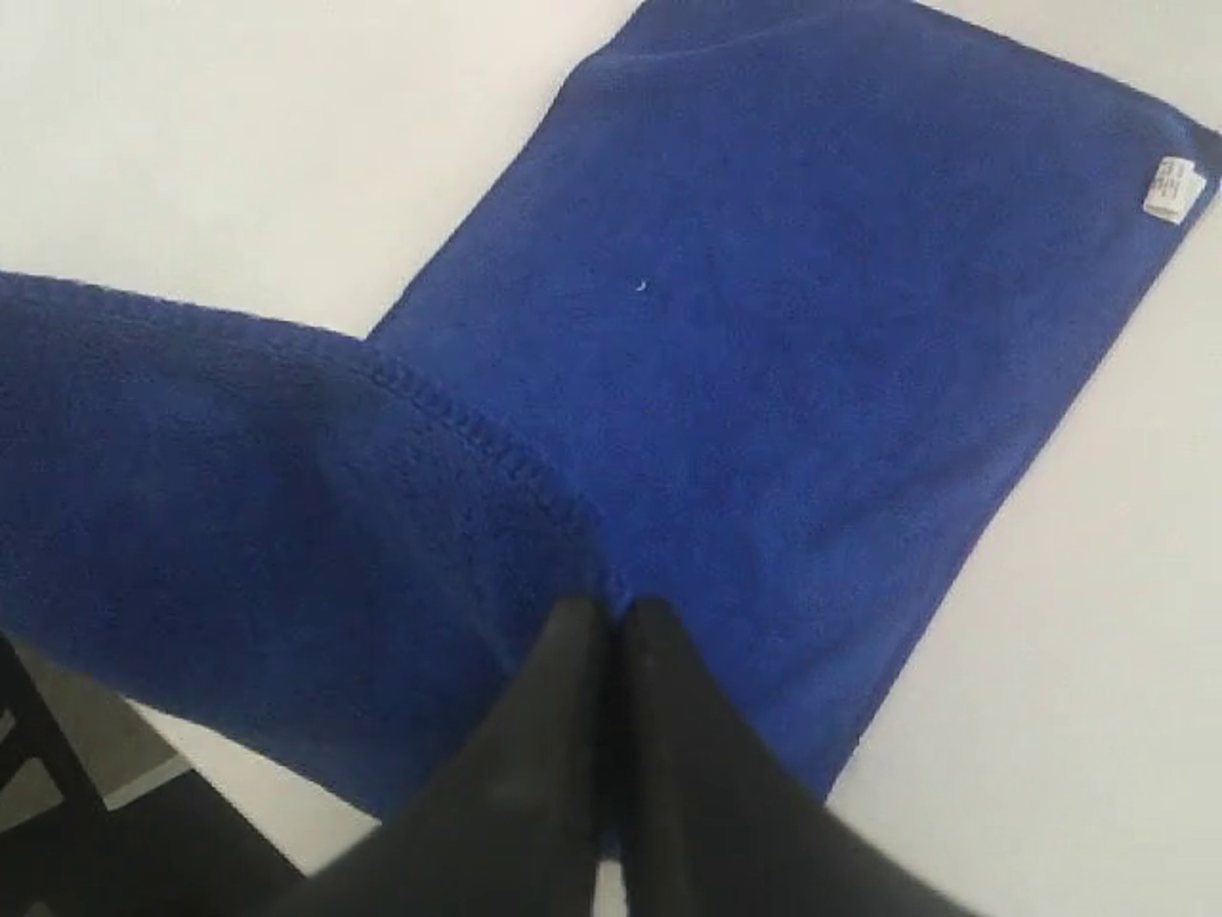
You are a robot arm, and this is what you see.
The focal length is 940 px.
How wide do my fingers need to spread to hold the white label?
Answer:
Looks like 21 millimeters.
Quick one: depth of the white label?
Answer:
Close to 425 millimeters.
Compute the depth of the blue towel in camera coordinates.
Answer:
439 millimeters, roughly.
